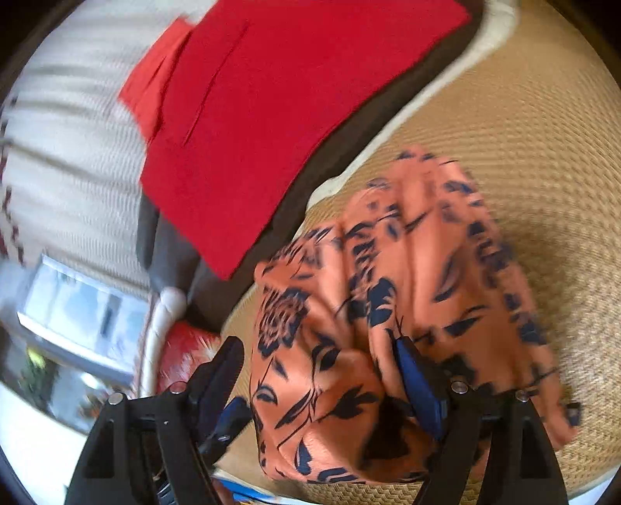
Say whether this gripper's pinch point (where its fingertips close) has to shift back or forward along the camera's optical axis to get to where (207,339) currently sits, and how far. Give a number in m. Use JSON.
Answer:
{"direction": "forward", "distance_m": 0.567}

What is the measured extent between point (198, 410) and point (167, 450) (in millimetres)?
24

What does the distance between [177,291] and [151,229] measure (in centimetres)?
25.4

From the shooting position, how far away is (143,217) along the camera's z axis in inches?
26.74

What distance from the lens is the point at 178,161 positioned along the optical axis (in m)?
0.449

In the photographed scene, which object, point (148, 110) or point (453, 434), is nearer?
point (453, 434)

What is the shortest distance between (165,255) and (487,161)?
2.856 feet

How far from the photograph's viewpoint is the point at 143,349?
0.546 metres

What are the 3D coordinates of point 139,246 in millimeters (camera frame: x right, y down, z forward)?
(-730, -103, 798)

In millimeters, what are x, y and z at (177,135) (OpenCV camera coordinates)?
(-312, -309, 416)

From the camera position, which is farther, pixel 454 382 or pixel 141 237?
pixel 141 237

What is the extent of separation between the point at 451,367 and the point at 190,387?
0.358ft

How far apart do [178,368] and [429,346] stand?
722 millimetres

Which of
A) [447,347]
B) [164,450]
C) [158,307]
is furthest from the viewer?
[158,307]

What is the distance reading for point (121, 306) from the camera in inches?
41.60

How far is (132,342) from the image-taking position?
3.325 feet

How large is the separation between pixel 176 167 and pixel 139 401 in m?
0.560

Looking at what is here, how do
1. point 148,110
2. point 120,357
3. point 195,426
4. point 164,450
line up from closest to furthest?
point 164,450, point 195,426, point 148,110, point 120,357

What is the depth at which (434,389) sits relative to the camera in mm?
71

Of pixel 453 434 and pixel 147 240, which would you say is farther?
pixel 147 240

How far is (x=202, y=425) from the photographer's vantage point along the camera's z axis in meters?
0.067

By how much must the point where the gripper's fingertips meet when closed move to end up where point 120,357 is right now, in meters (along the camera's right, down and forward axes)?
(-1.066, 0.438, 0.797)

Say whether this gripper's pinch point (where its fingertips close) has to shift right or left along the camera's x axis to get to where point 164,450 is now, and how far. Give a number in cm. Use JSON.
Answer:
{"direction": "left", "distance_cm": 4.3}

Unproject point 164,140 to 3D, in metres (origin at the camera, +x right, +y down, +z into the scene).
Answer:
(-0.366, -0.319, 0.437)

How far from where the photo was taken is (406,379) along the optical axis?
3.63 inches

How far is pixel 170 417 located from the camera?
2.21 inches

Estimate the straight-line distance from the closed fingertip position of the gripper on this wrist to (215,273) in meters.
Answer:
0.545
